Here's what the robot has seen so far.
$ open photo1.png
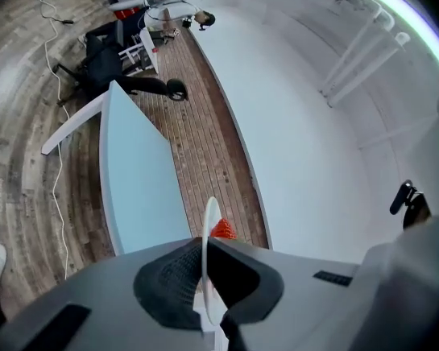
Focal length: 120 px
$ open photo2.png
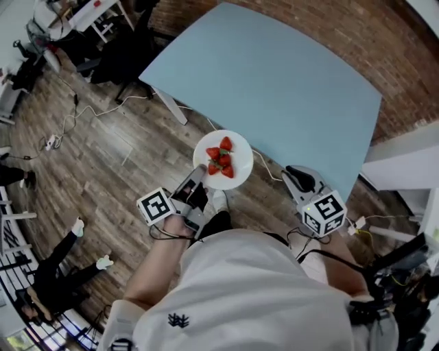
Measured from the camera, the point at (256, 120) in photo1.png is 107.7cm away.
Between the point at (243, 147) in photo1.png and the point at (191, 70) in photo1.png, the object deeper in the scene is the point at (191, 70) in photo1.png.
